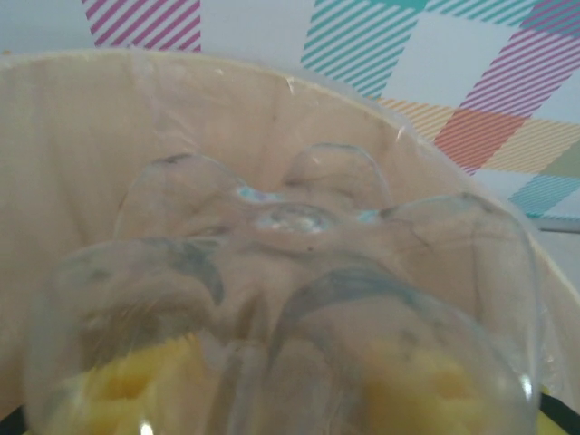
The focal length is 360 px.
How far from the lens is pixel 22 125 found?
13.5cm

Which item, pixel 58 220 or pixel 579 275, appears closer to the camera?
pixel 58 220

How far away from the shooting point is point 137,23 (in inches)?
11.08

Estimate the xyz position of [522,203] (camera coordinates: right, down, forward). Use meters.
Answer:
(0.358, -0.023, 0.531)

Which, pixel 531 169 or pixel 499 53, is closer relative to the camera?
pixel 499 53

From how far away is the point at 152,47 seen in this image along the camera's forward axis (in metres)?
0.299

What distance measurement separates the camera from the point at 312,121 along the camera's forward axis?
145mm

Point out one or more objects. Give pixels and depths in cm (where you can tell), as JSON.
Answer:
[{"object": "bin", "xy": [82, 144], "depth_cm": 15.0}, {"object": "clear bottle", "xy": [290, 299]}]

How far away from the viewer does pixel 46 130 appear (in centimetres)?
14.0

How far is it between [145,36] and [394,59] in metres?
0.216

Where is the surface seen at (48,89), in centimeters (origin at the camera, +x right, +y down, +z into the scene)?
(-8.7, -4.8, 13.0)

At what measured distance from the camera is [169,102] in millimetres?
144

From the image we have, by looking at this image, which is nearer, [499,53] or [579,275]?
[499,53]

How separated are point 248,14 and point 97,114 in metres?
0.188

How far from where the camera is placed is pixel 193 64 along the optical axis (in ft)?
0.440

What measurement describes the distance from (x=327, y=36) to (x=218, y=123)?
193 millimetres

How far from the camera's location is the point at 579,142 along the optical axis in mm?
422

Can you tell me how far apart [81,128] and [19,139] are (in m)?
0.022
